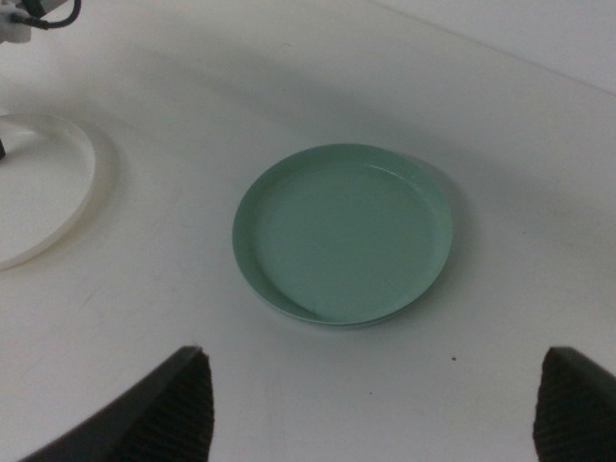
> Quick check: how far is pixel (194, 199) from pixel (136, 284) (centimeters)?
approx. 9.9 centimeters
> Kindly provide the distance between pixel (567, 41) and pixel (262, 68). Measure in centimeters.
approx. 32.6 centimeters
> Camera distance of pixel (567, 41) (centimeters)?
approx. 58.6 centimeters
